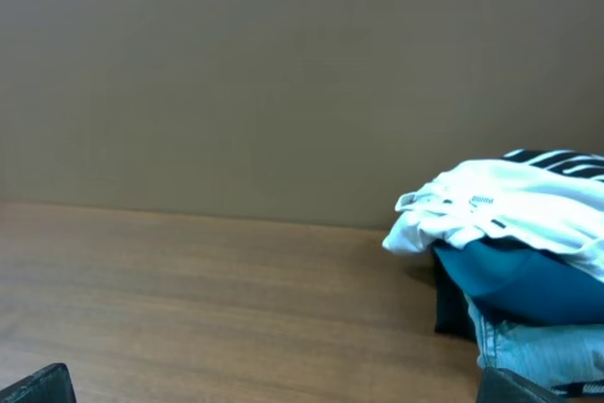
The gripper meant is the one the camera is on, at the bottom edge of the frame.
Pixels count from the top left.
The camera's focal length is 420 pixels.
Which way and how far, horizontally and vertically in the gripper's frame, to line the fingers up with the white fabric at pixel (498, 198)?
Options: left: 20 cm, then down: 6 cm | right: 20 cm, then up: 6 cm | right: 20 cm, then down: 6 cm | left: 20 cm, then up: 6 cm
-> right: 20 cm, then down: 6 cm
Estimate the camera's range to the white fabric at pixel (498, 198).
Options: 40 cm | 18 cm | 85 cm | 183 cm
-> 40 cm
